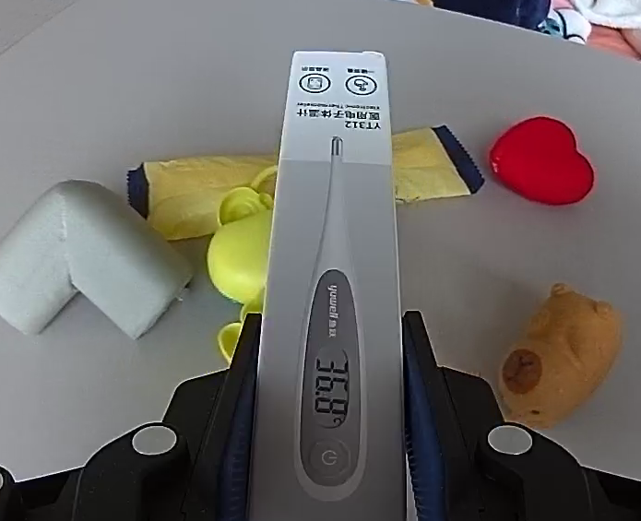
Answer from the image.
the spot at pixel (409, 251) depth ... 22.5 cm
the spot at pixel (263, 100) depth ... 29.1 cm
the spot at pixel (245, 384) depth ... 9.8 cm
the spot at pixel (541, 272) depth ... 21.9 cm
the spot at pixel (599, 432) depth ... 17.4 cm
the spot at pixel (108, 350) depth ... 19.3 cm
